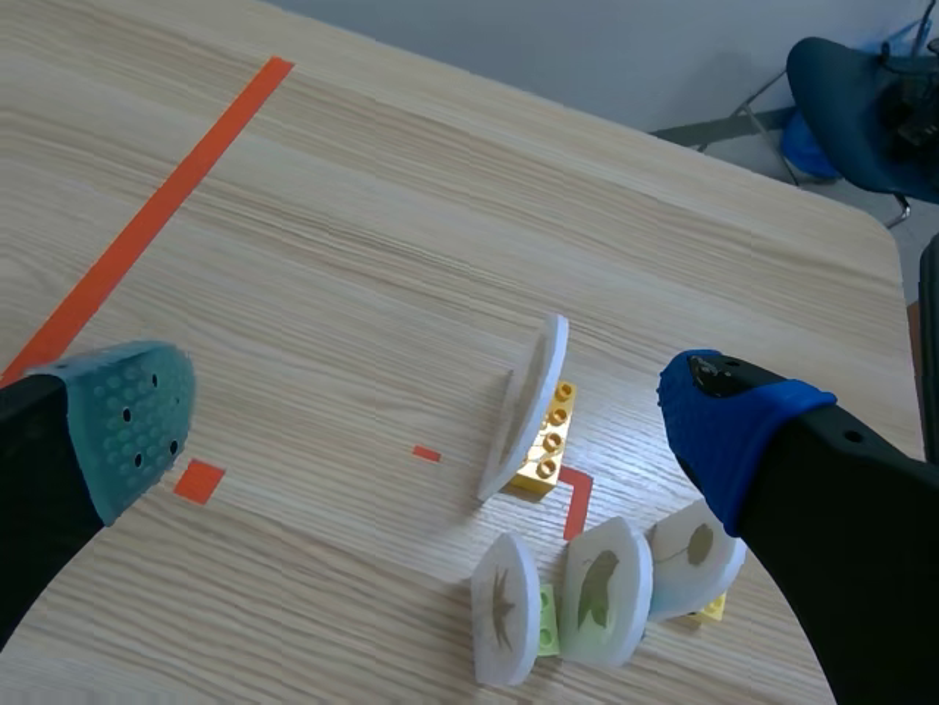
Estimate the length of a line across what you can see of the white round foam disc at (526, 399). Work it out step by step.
True size ~ 9.9 cm
Edge pixels: (491, 495), (558, 315)
Apparent size = sqrt((558 - 491)**2 + (495 - 315)**2) = 192 px
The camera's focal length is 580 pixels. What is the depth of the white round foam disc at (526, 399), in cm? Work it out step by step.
Depth = focal length * true size / apparent size = 580 * 9.9 / 192 = 29.9 cm
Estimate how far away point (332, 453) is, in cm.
32.5
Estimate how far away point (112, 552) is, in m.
0.282
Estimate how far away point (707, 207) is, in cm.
47.1
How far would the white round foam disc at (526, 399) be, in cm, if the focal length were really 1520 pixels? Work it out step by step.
Depth = focal length * true size / apparent size = 1520 * 9.9 / 192 = 78.4 cm
